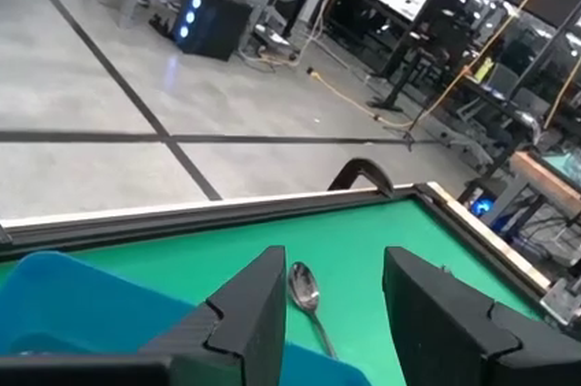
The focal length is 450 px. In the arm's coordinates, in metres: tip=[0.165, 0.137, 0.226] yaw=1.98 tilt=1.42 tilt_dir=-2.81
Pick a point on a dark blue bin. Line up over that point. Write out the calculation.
Dark blue bin: pixel (63, 310)
Where the gripper would land: below the image
Error right in the image ≈ -0.076 m
Error up in the image ≈ 0.128 m
Image right, in the arm's axes = (cos(yaw), sin(yaw)) = (cos(1.98), sin(1.98)) = (-0.398, 0.917)
Image up, in the arm's axes = (-sin(yaw), cos(yaw)) = (-0.917, -0.398)
Move = error right · image right + error up · image up = -0.076 · (-0.398, 0.917) + 0.128 · (-0.917, -0.398) = (-0.087, -0.121) m
New position = tip + move = (0.165, 0.137) + (-0.087, -0.121) = (0.078, 0.016) m
Length of the move = √((-0.087)² + (-0.121)²) = 0.149 m
Lined up already (within 0.02 m)? 0.149 ≥ 0.02, so no
